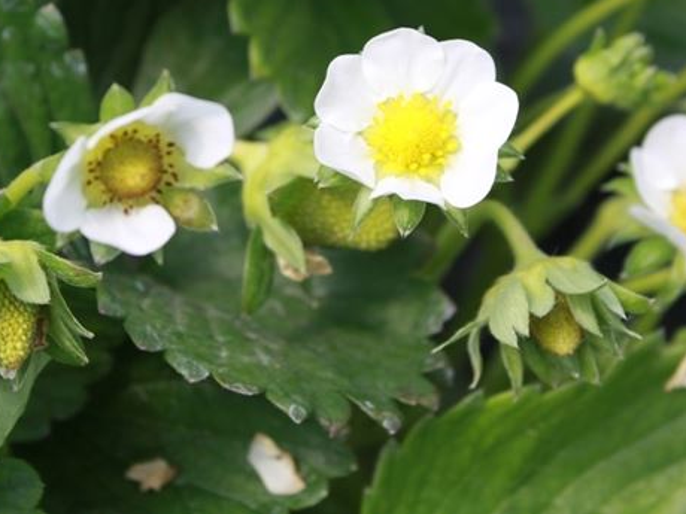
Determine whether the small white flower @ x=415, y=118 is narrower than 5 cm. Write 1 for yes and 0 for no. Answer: 1
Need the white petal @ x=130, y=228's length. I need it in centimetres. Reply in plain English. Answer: I'd guess 1.3 cm.
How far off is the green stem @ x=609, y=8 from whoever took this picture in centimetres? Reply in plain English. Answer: About 41.1 cm from the camera.
